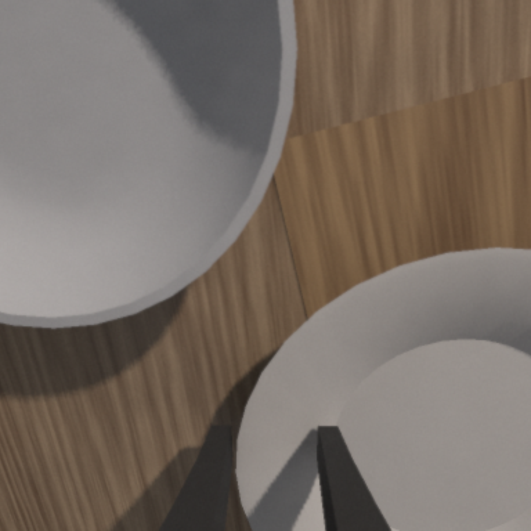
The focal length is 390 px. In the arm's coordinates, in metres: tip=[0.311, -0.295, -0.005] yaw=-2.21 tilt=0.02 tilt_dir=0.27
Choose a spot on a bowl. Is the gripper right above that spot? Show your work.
Bowl: pixel (90, 148)
Spot straight below the gripper: (275, 419)
Gap right in the picture: about -0.050 m
Gap up in the picture: about 0.090 m
Picture right, in the arm's axes = (cos(yaw), sin(yaw)) = (cos(-2.21), sin(-2.21)) = (-0.597, -0.803)
Picture up, in the arm's axes = (-sin(yaw), cos(yaw)) = (0.803, -0.597)
Move = gap right * picture right + gap up * picture up = -0.050 * (-0.597, -0.803) + 0.090 * (0.803, -0.597) = (0.102, -0.014) m
Target = tip + move = (0.311, -0.295) + (0.102, -0.014) = (0.413, -0.309) m
Length of the move = sqrt(0.102^2 + (-0.014)^2) = 0.103 m
Lined up (within 0.02 m)? 0.103 >= 0.02, so no
